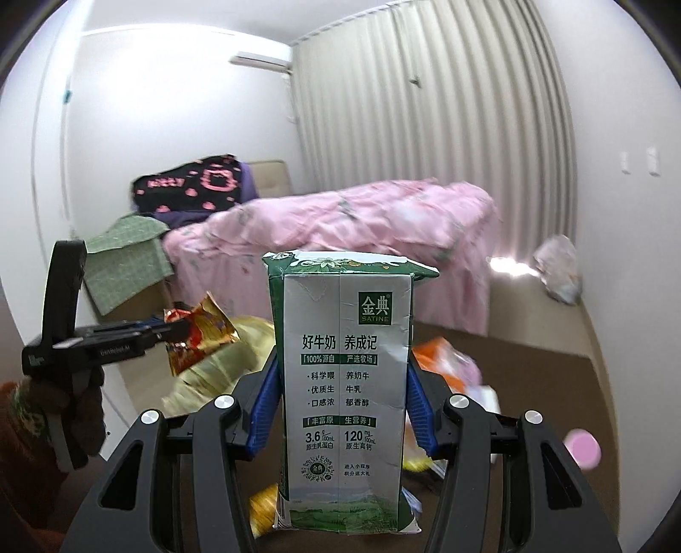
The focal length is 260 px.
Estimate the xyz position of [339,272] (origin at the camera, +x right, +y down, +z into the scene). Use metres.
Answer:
(-0.001, -0.005, 0.100)

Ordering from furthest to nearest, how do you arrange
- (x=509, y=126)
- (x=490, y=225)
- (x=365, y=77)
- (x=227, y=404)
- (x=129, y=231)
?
(x=365, y=77), (x=509, y=126), (x=129, y=231), (x=490, y=225), (x=227, y=404)

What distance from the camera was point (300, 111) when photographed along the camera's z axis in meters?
2.545

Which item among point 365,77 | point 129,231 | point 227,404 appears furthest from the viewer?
point 365,77

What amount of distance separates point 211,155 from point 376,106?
160.0cm

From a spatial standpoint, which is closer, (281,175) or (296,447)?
(296,447)

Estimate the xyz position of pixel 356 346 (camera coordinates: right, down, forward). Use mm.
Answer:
(6, 23, 98)

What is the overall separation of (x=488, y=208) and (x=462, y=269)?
0.651 m

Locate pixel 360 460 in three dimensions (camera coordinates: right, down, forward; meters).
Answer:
(0.008, 0.072, 0.091)

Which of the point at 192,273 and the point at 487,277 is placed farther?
the point at 192,273

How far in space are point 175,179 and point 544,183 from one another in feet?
9.585

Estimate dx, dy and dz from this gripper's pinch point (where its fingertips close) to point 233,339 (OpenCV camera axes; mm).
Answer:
(-106, 16, 110)

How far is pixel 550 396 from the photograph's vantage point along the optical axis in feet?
0.939

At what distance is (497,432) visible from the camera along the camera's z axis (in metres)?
0.063

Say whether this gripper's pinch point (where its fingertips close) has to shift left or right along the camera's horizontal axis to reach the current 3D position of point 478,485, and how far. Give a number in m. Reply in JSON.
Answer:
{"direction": "right", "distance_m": 0.031}

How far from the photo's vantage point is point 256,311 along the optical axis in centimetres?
103.7

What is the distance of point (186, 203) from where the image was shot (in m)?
1.710

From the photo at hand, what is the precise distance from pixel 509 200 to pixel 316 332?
230.3 centimetres

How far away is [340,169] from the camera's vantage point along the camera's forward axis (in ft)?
8.529

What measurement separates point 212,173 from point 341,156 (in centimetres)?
132.8

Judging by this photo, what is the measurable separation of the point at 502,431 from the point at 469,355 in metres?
0.387

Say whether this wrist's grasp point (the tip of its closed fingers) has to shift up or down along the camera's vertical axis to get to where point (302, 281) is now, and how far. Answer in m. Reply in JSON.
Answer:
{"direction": "up", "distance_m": 0.038}

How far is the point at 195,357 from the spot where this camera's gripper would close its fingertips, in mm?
179

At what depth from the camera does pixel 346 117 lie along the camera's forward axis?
2301 mm

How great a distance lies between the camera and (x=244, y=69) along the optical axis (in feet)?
6.382

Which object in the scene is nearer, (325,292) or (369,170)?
(325,292)

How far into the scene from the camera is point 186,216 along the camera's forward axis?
1698mm
